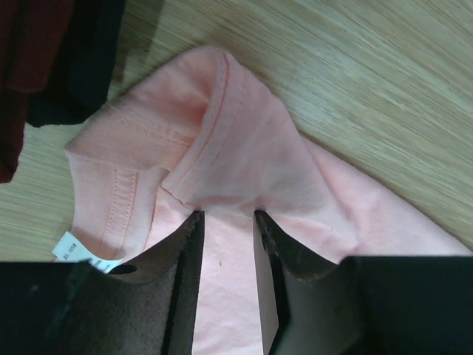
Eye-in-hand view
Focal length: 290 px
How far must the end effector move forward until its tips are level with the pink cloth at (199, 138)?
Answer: 11 mm
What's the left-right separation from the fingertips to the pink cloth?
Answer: 12 mm to the left
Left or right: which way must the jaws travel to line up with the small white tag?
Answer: left
